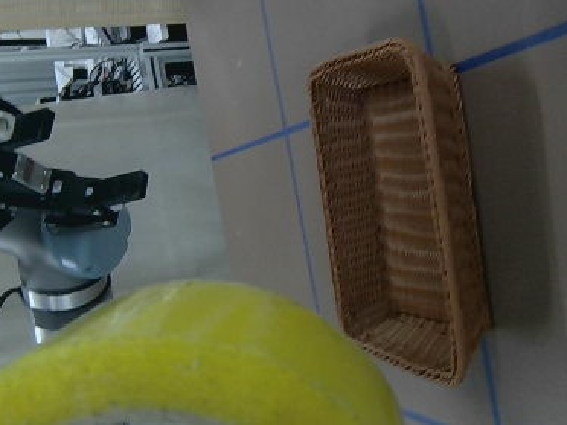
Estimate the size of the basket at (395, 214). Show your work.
True size ≈ 34.3 cm
Edges: (378, 45), (424, 376)
Size in pixels = √((424 − 378)² + (376 − 45)²) = 334 px
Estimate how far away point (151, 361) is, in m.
0.124
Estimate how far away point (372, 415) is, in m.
0.143
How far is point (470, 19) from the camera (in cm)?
67.0
